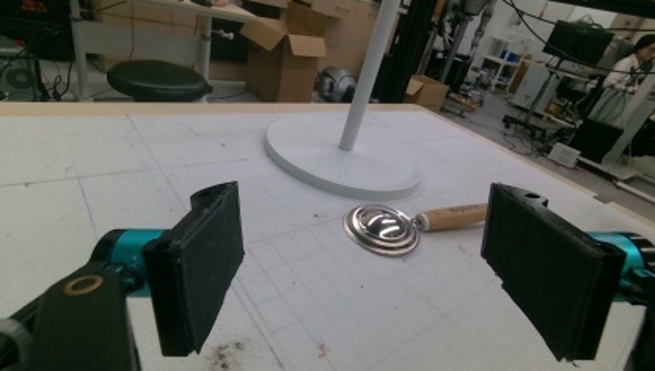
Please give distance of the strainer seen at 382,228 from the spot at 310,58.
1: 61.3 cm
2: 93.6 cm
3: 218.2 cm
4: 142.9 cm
3
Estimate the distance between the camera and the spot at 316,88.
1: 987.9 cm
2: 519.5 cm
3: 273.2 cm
3
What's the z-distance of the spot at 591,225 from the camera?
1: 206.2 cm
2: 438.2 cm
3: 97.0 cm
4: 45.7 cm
4
